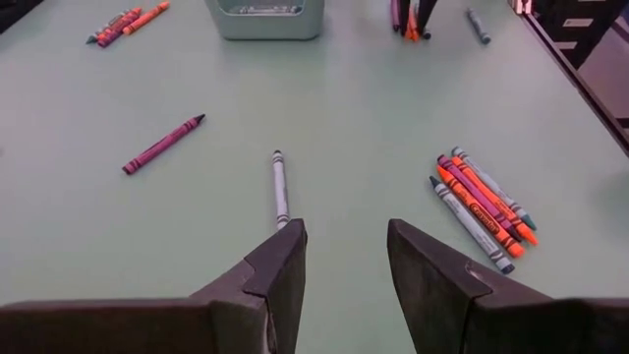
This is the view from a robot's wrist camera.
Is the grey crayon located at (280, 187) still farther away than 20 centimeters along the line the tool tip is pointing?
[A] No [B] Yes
[A] No
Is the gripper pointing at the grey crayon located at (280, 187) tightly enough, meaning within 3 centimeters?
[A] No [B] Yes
[A] No
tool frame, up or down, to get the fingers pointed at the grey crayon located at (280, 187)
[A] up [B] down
[B] down
